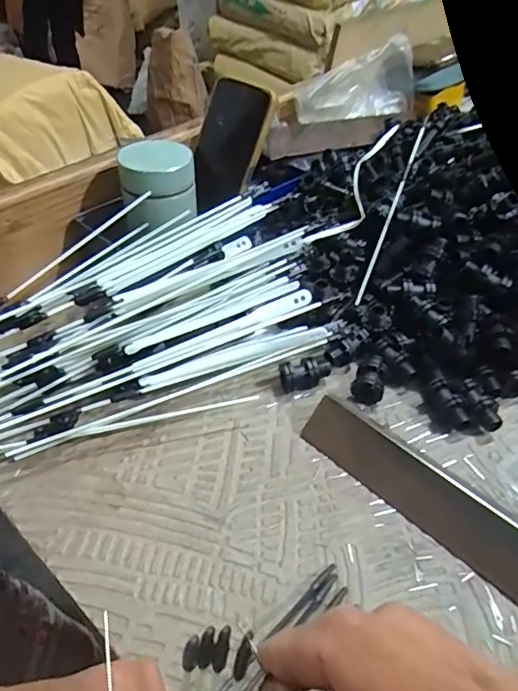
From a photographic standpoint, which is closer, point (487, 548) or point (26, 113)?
point (487, 548)

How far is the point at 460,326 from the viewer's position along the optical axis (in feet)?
1.284

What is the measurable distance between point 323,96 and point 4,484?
1.770 ft

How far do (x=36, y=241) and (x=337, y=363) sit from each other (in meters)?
0.289

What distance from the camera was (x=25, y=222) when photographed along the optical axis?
438 millimetres

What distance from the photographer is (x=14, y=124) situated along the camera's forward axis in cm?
134.4

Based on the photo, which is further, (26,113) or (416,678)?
(26,113)

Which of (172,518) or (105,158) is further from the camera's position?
(105,158)

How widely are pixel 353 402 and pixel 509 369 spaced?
11.7 centimetres

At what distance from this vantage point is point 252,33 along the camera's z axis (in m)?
2.236

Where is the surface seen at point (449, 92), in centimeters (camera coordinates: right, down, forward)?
(27.5, -36.4, 73.6)

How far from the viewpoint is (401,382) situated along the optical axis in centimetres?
40.1

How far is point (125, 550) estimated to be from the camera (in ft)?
0.983

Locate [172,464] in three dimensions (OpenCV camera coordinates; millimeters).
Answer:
(-59, 80, 344)

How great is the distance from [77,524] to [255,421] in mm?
135

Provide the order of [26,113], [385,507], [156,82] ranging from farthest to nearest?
1. [156,82]
2. [26,113]
3. [385,507]

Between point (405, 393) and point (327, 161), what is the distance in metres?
0.303

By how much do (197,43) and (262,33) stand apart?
0.387 metres

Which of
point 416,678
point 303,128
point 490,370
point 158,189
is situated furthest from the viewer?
point 303,128

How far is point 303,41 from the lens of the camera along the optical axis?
209.8 centimetres

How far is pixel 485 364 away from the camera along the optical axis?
0.380 meters

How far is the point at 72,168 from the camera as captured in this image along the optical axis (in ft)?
1.493

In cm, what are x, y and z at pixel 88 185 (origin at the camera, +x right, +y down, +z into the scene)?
(-15.4, -14.5, 46.3)
